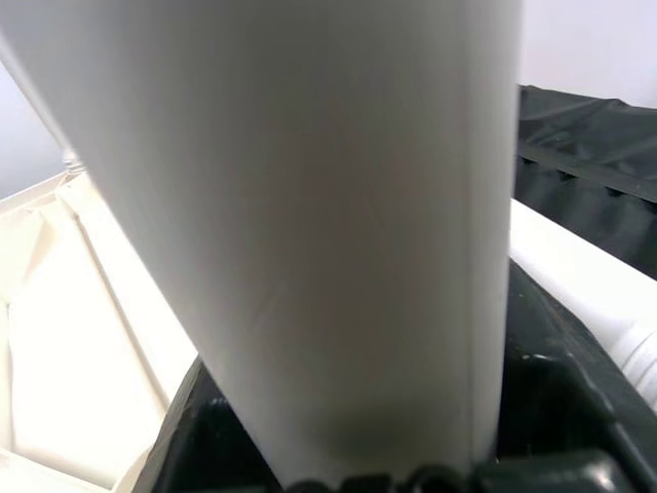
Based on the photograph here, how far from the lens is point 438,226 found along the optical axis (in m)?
0.054

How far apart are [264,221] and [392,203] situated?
0.054 feet

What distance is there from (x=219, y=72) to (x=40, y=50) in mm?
26

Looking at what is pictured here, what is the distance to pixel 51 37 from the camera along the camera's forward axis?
0.050 m

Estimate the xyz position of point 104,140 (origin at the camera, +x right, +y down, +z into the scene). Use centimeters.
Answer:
(-2.9, -1.3, 5.4)

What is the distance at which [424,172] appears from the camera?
0.052m

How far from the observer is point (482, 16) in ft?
0.201

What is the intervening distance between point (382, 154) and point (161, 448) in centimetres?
5.3

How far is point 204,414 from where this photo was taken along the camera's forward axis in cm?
6.1

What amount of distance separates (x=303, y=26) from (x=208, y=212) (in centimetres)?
2.4

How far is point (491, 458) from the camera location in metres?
0.065

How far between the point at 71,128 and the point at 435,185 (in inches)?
1.97

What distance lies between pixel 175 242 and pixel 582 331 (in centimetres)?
6.4

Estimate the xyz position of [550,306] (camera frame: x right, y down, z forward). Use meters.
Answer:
(0.037, 0.011, 0.070)

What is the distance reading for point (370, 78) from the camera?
0.047m

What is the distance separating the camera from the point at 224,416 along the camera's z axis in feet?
0.202

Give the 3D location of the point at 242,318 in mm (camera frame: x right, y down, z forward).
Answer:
(-12, 11, 59)

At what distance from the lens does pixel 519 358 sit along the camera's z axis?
0.204 feet
